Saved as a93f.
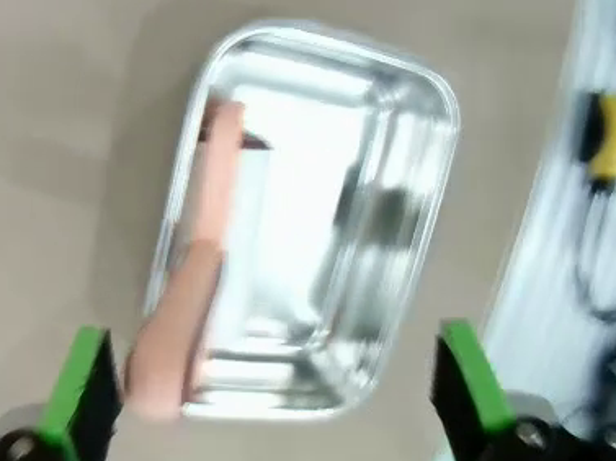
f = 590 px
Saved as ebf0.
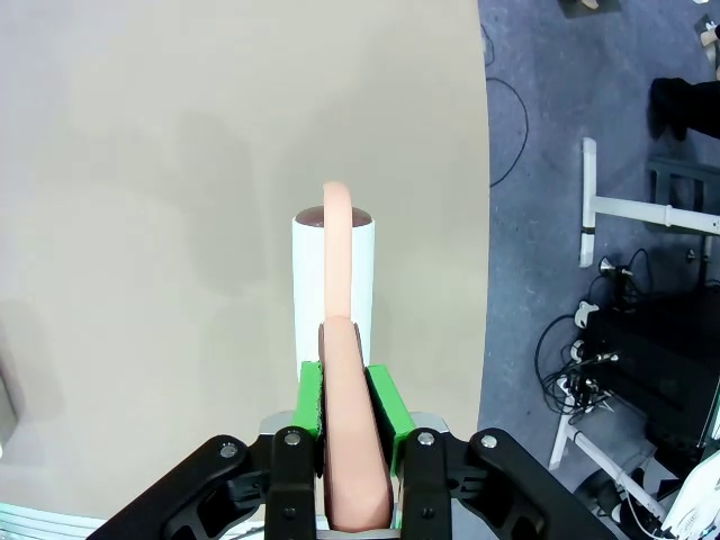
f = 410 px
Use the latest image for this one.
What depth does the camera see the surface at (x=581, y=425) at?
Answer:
The distance between the lens and the surface at (x=581, y=425) is 155.9 centimetres.
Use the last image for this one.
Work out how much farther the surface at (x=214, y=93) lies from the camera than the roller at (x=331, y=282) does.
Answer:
The distance from the camera to the surface at (x=214, y=93) minus the distance to the roller at (x=331, y=282) comes out to 12.4 centimetres.
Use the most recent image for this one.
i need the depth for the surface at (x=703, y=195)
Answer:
The camera is separated from the surface at (x=703, y=195) by 145.1 centimetres.
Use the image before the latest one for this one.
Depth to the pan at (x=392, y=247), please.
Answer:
Looking through the camera, the pan at (x=392, y=247) is about 31.1 centimetres away.
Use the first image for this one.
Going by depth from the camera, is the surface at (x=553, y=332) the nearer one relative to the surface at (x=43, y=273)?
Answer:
nope
